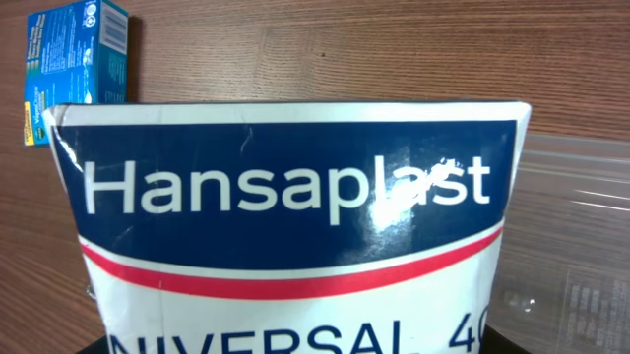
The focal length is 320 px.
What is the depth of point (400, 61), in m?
0.20
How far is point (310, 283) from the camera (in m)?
0.05
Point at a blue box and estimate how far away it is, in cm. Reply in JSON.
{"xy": [77, 32], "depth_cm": 24.4}
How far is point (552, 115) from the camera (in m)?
0.17
